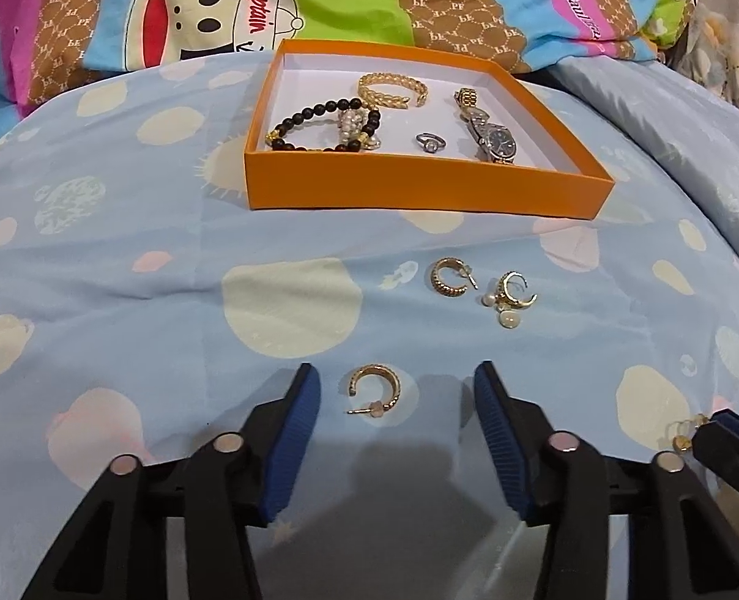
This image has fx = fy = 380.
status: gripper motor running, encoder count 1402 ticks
> Measure how far the orange box at (425, 181) and the watch at (486, 135) are from each other. I need it in centimetres.
The direct distance between the orange box at (425, 181) and the watch at (486, 135) works out to 8.5 cm.
> Distance of the orange box at (425, 181) from the lens in centimetres?
The camera is separated from the orange box at (425, 181) by 17.2 cm.
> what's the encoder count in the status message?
1402 ticks
> Determine whether the watch at (486, 135) is positioned at a distance of less than 30 cm from the camera.
Yes.
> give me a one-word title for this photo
jewelry
> Estimate the camera's range to the surface at (466, 478). I need it in centimetres.
Relative to the camera, the surface at (466, 478) sits at a depth of 11.2 cm.
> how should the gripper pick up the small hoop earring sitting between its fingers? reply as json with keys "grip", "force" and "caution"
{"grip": "pinch the hoop from both sides", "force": "light", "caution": "avoid bending the post"}
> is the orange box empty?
no, there are several pieces of jewelry in it.
